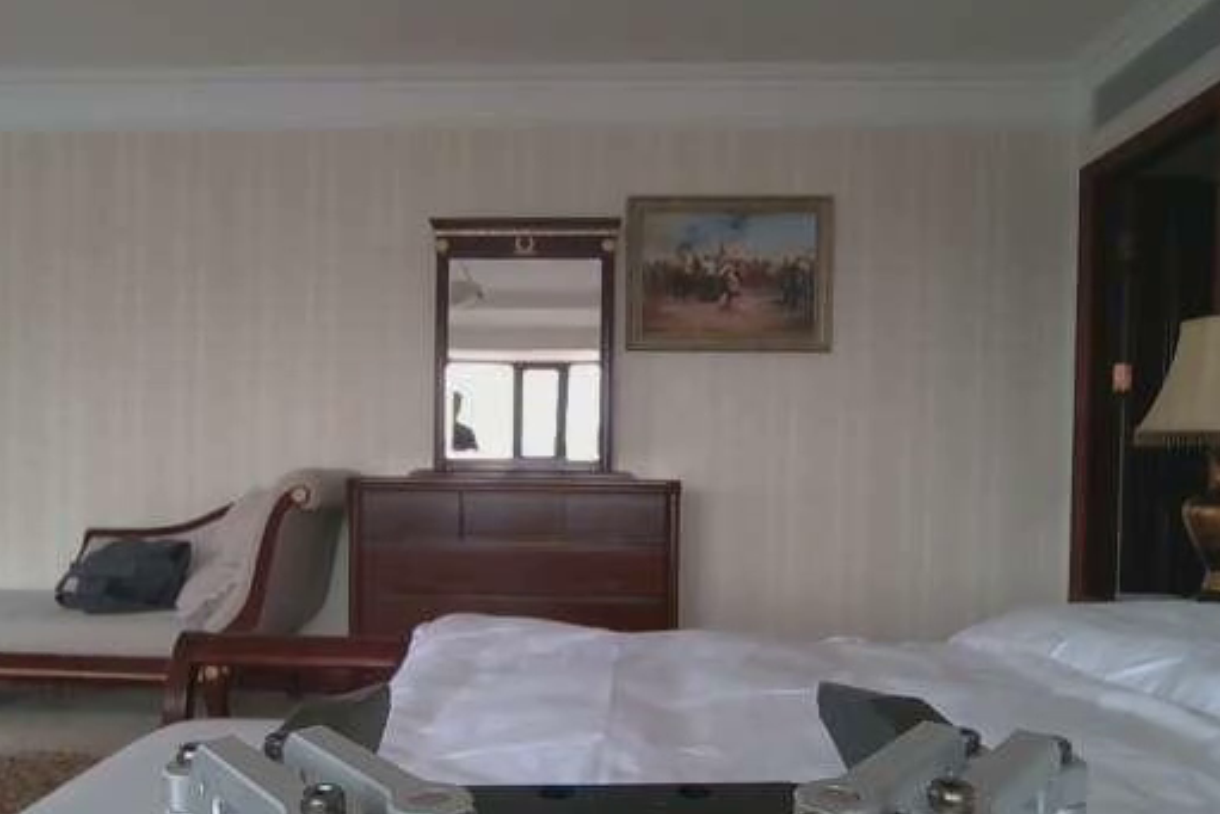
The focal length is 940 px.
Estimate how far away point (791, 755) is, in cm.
97.2
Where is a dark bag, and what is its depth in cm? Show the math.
Position in the image: (125, 576)
Edge pixels: (63, 576), (185, 576)
Size in the image = 185 - 63 = 122 px
Actual size ≈ 44.1 cm
Distance = focal length × actual size / size in the image = 940 × 44.1 / 122 = 339.8 cm
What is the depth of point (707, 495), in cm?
371.9
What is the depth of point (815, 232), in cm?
367.1
